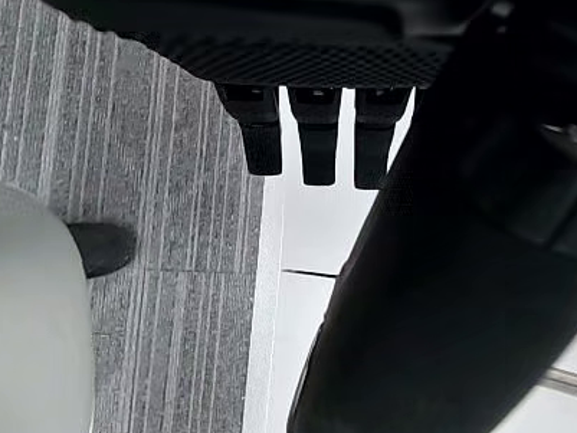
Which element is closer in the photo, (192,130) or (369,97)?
(369,97)

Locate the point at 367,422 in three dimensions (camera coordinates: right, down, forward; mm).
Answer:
(12, 30, 61)

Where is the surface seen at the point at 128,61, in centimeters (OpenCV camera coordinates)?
(-21.4, -21.2, 61.7)

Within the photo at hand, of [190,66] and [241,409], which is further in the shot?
[241,409]

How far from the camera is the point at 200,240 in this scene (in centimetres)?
63.8

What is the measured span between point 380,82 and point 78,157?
22.92 inches

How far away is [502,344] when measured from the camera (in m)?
0.049

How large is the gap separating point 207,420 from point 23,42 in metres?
0.550

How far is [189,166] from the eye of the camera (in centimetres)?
63.9

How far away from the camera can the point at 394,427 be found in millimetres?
60

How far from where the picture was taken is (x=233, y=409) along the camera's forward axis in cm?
64.0

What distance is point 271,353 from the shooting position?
0.576 meters

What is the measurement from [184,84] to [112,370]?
1.315 ft

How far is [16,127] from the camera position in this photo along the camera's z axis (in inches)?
22.35

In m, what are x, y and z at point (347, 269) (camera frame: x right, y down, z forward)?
(0.009, 0.008, 0.060)

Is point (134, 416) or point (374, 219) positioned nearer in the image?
point (374, 219)

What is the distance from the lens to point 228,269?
0.650 meters

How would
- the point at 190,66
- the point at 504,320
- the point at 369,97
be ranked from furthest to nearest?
the point at 369,97, the point at 190,66, the point at 504,320

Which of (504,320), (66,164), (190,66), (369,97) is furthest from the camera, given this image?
(66,164)

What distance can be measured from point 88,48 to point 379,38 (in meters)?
0.642

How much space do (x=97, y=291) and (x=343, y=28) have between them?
0.603 meters

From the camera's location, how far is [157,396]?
60.6 cm

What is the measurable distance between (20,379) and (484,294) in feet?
0.586
